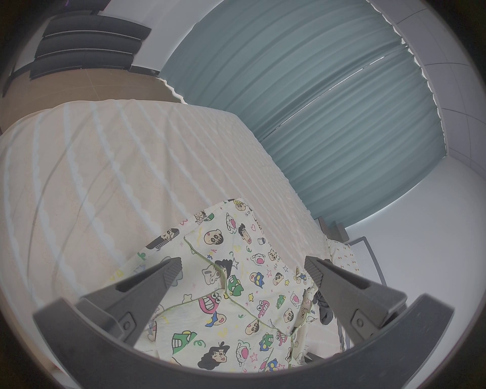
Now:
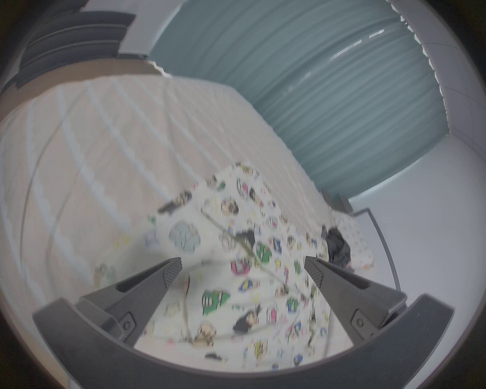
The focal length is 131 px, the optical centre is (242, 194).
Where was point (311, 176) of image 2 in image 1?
[307, 203]
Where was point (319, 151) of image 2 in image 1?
[317, 179]
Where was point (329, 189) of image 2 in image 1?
[325, 216]
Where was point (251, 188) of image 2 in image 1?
[241, 225]
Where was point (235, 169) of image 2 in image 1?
[226, 204]
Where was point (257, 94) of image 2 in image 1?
[258, 122]
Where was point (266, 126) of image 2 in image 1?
[265, 155]
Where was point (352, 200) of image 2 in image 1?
[348, 229]
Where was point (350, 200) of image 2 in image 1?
[346, 228]
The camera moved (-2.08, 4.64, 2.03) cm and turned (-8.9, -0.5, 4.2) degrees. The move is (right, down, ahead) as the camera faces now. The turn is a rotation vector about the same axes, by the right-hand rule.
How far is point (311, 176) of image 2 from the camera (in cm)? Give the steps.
Same point in image 1: (307, 203)
Lens distortion: too large to triangulate
Depth by eye ≈ 152.9 cm
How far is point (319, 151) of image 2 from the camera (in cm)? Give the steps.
Same point in image 1: (317, 179)
Lens distortion: too large to triangulate
Depth by eye ≈ 131.3 cm
